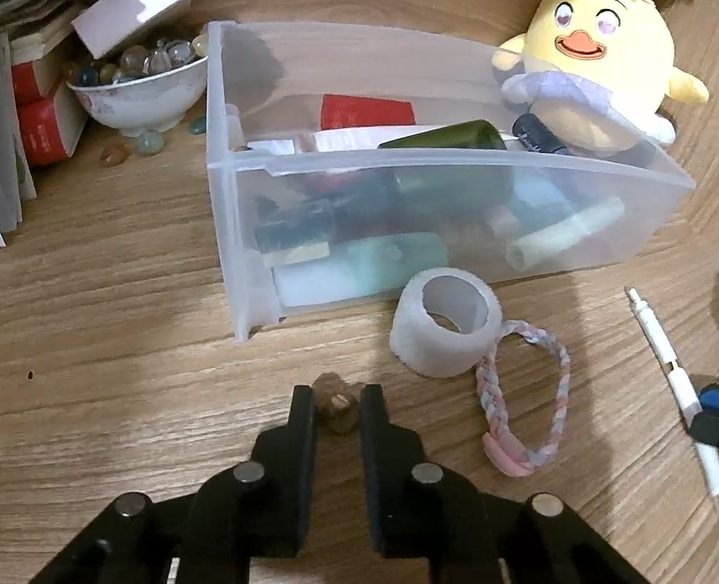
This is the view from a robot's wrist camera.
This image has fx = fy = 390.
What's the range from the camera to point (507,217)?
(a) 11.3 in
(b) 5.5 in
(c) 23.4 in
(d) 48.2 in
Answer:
(b)
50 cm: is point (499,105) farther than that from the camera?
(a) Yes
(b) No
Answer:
(b)
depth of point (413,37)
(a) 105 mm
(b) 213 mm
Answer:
(b)
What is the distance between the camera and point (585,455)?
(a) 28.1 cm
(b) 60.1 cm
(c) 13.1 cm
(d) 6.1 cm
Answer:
(c)
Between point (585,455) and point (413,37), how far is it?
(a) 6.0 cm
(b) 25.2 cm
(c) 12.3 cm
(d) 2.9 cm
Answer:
(b)
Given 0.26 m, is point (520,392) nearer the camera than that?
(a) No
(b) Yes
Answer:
(b)
